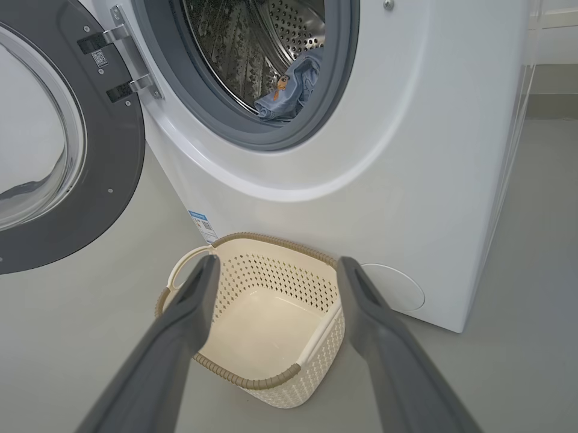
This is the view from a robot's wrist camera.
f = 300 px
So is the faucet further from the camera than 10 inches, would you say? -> There isn't a faucet in this view.
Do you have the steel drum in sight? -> Yep
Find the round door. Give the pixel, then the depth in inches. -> (116, 180), 18.5 inches
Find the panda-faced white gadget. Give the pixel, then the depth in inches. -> I can't tell, because I don't see any panda-faced white gadget.
